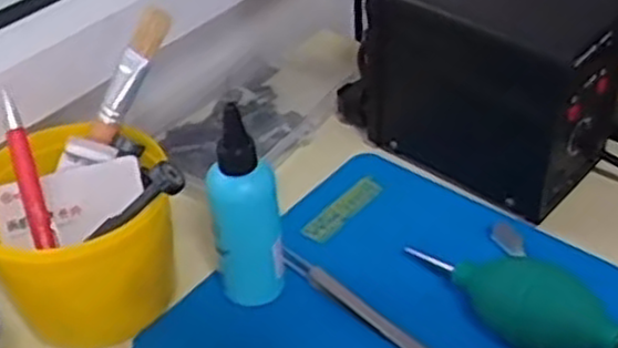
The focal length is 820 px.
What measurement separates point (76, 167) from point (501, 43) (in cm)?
26.5

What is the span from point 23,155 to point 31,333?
0.354ft

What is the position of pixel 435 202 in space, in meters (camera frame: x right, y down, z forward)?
(0.090, 0.020, 0.576)

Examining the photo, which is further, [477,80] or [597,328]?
[477,80]

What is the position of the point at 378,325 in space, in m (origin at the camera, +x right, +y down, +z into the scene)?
(0.041, 0.089, 0.487)

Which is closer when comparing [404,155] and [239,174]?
[239,174]

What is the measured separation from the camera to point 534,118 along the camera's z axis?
20.17 inches

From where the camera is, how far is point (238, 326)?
505 millimetres

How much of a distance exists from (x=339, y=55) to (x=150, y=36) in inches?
10.09

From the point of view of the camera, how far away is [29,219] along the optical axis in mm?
483

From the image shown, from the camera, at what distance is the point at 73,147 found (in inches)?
19.28

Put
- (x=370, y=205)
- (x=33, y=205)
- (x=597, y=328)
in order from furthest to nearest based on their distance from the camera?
1. (x=370, y=205)
2. (x=33, y=205)
3. (x=597, y=328)

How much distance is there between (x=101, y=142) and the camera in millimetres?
493

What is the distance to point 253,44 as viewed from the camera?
0.74 m

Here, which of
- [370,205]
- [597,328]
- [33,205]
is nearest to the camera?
[597,328]

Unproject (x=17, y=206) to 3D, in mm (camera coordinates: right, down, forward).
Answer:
(-168, 19, 490)

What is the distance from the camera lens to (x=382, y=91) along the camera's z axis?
1.935ft

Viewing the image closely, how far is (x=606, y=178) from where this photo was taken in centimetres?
58.9

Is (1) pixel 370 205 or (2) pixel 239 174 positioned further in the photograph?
(1) pixel 370 205

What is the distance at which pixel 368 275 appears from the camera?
52.4 cm

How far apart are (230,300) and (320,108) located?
0.649 feet

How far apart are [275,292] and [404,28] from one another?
0.19m

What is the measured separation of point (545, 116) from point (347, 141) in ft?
0.60
